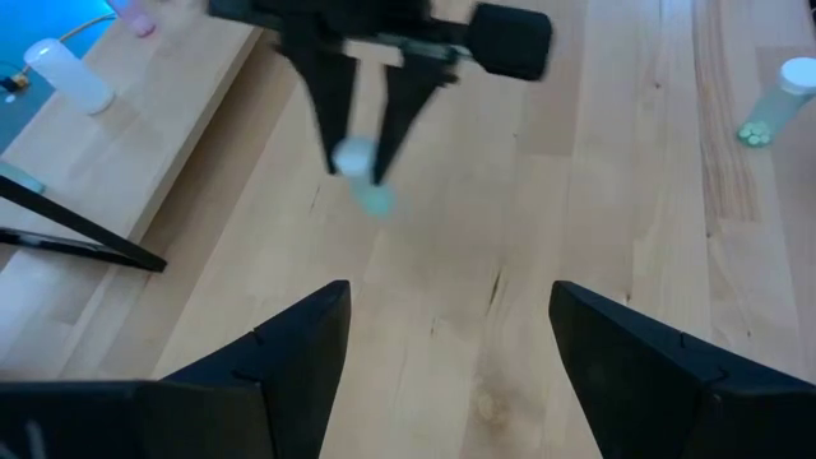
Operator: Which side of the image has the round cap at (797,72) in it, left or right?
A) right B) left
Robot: A
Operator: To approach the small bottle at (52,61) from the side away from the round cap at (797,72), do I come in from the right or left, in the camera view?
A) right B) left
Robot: B
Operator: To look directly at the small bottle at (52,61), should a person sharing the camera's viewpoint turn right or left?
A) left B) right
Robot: A
